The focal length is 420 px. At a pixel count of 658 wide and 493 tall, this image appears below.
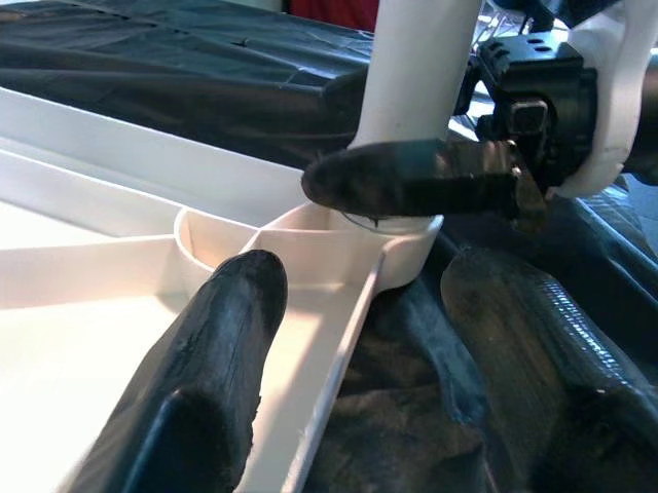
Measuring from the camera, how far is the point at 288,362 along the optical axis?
0.15 meters

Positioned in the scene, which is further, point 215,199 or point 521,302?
point 215,199

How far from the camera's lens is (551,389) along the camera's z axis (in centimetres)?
6.1

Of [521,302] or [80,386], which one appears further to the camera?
[80,386]

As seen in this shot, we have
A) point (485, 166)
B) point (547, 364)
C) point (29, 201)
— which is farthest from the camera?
point (29, 201)

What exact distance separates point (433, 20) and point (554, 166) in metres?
0.07

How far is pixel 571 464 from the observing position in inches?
2.36

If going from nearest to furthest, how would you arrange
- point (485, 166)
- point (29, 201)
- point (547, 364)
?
point (547, 364)
point (485, 166)
point (29, 201)

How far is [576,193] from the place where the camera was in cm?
15.8

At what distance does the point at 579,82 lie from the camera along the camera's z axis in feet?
0.44

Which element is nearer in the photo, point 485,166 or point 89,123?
point 485,166

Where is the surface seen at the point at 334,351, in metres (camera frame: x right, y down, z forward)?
(0.001, 0.039, 0.158)

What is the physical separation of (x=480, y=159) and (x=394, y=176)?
0.093ft

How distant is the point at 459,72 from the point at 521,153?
0.122 ft

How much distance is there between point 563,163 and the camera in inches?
5.84

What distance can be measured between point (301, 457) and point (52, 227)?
0.17 m

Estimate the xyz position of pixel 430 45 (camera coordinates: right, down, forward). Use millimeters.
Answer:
(34, -70, 143)

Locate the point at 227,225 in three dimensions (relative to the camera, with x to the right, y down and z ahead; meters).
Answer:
(-0.042, -0.009, 0.169)

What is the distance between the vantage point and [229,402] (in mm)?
61

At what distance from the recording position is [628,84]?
0.429 ft

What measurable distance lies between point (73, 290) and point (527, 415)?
0.543 feet

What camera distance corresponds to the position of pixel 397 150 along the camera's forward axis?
141mm

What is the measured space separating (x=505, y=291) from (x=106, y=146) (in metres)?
0.24
